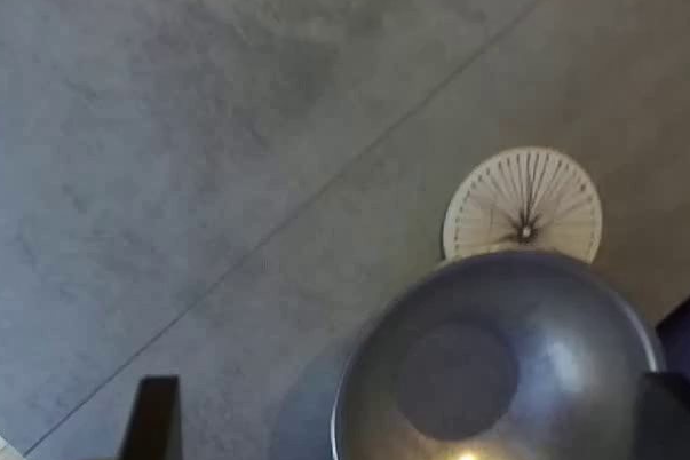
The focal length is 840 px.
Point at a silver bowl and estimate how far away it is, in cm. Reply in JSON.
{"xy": [504, 357], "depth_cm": 53.9}
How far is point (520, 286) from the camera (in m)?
0.505
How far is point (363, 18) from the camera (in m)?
0.487
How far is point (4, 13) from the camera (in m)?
0.456
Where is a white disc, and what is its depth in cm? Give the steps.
Location: (524, 203)
Edge pixels: (451, 202), (600, 204)
Apparent size = sqrt((600 - 451)^2 + (204 - 202)^2) = 149 px
Real size: about 9.5 cm
Depth = focal length * real size / apparent size = 840 * 9.5 / 149 = 53.6 cm
